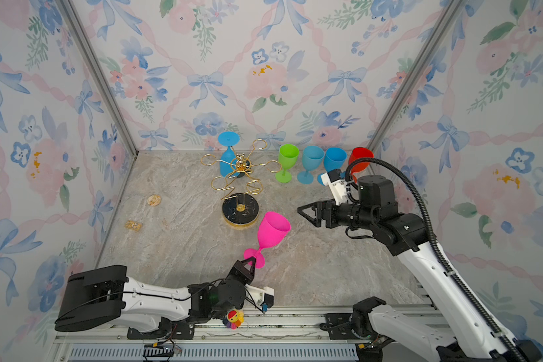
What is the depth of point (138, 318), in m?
0.57
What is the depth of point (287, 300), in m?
0.81
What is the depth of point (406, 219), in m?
0.50
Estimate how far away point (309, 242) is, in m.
0.94
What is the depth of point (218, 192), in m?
1.08
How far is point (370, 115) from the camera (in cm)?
110.7
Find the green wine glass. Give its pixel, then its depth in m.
(288, 154), 1.006 m
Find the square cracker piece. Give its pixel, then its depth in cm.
(136, 226), 95.9 cm
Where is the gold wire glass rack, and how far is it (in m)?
(237, 187), 1.099 m
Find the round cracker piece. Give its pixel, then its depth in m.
(153, 200), 1.045 m
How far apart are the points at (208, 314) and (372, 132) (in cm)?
107.8
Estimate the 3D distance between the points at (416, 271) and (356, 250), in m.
0.47
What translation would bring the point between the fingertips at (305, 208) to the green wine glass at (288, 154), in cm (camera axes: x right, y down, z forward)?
1.6, -18.3, 30.3
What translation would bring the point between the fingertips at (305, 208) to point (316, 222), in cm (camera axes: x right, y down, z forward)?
0.4, 2.3, -9.0
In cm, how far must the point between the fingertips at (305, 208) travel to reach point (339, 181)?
13.1
